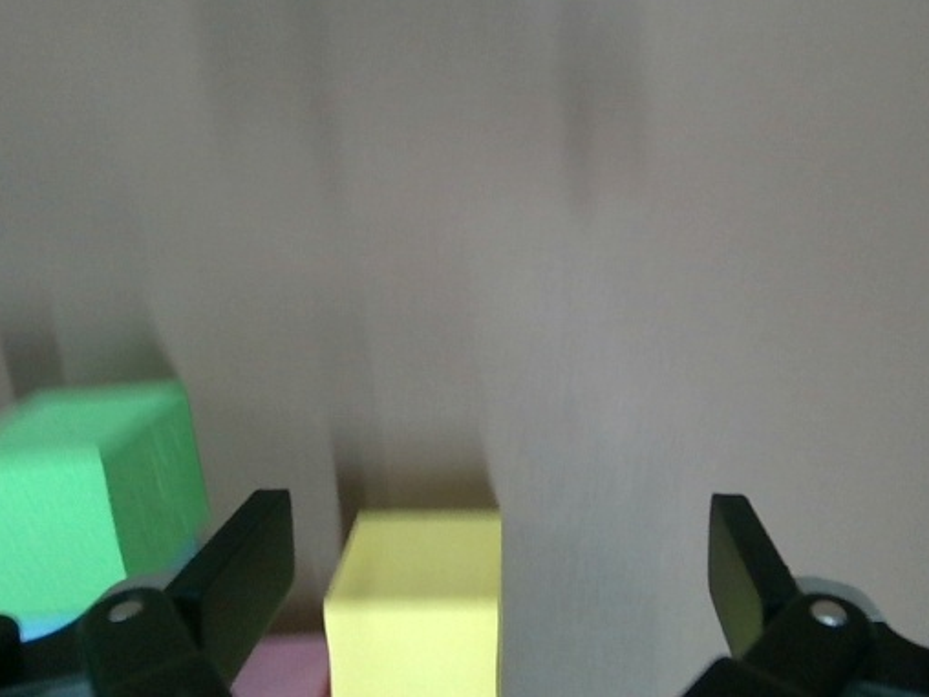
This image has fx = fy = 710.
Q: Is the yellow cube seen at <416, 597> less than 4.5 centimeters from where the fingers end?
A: no
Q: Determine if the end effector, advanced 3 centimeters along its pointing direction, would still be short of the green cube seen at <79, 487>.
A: yes
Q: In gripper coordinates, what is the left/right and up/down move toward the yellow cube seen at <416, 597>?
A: left: 3.3 centimeters and down: 5.6 centimeters
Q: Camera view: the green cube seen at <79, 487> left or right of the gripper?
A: left
